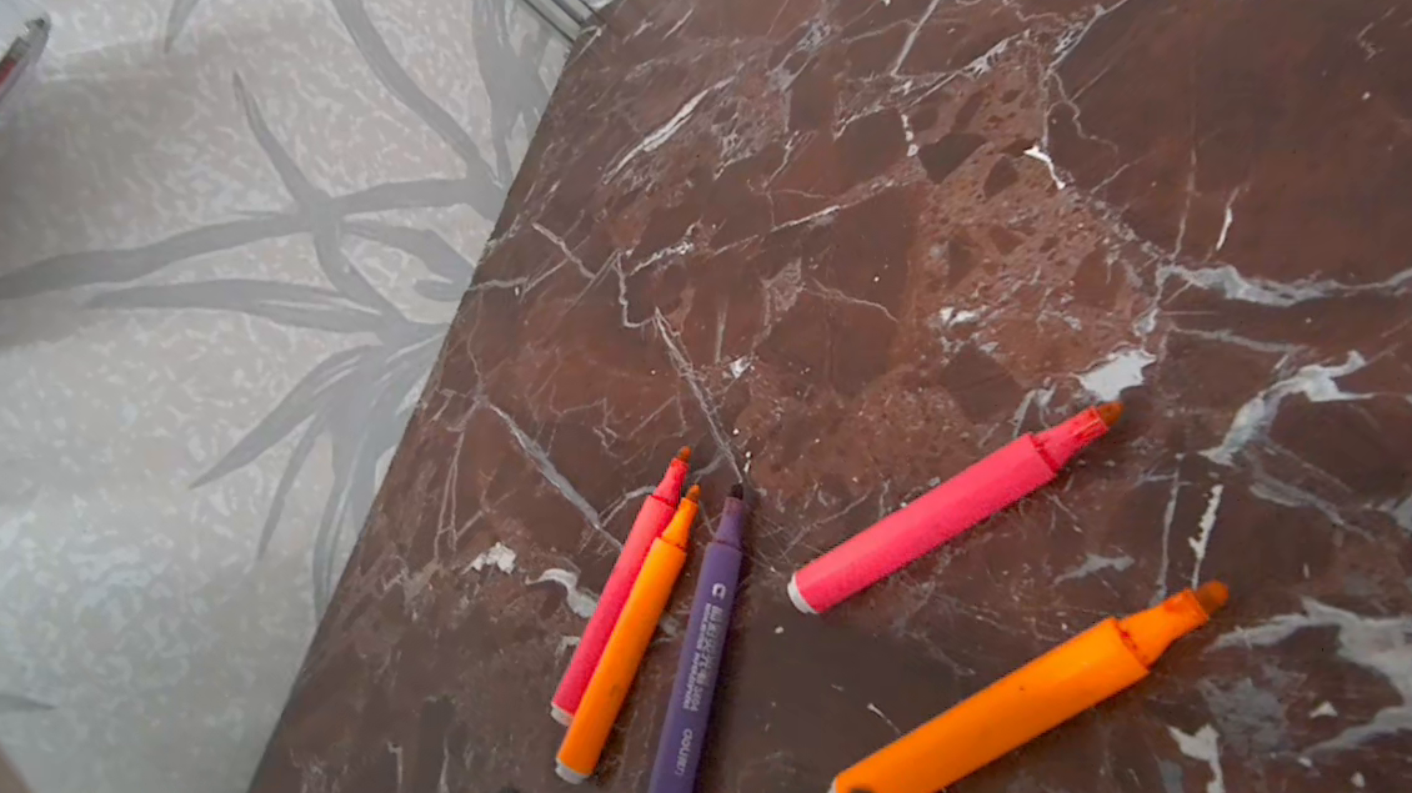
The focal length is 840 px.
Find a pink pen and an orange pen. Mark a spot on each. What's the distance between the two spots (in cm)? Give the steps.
Pink pen: pixel (1005, 476), depth ≈ 25.9 cm
Orange pen: pixel (589, 731), depth ≈ 34.7 cm
Gap across the image ≈ 17.5 cm
Depth gap = 34.7 - 25.9 = 8.8 cm
Total distance = sqrt(gap across the image^2 + depth gap^2) = sqrt(17.5^2 + 8.8^2) = 19.6 cm
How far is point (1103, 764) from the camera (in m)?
0.217
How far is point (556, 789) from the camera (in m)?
0.363
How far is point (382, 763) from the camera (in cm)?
47.3
